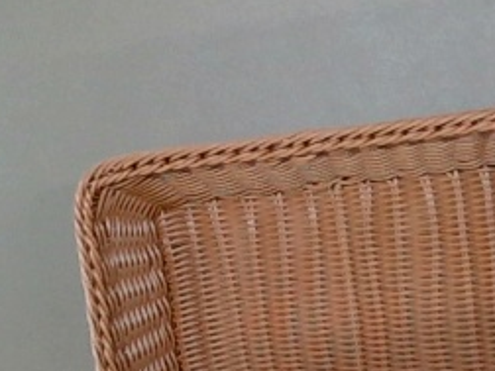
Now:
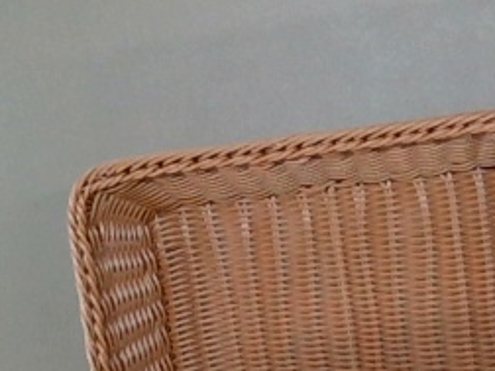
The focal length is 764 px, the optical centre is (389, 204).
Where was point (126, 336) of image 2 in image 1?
[131, 332]
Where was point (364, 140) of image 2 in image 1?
[371, 137]
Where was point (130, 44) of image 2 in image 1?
[137, 39]
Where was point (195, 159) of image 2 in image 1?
[202, 155]
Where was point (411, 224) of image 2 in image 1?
[418, 222]
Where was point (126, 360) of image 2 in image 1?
[131, 355]
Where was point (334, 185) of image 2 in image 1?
[341, 182]
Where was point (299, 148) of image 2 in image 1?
[306, 144]
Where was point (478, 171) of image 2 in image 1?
[485, 169]
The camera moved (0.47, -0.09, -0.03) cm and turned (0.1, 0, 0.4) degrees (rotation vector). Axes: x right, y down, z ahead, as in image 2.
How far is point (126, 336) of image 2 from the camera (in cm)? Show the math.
Same point in image 1: (131, 332)
Lens distortion: small
Corrected for the turn = (131, 332) rotated by (-0.1, 0, -0.4) degrees = (132, 335)
Parallax in x = 132 − 126 = 6 px, too small to triangulate
Depth by eye ≈ 52.2 cm
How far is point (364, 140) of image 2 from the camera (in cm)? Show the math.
Same point in image 1: (371, 137)
Lens distortion: small
Corrected for the turn = (371, 137) rotated by (-0.1, 0, -0.4) degrees = (371, 138)
Parallax in x = 371 − 364 = 7 px, too small to triangulate
Depth by eye ≈ 48.5 cm
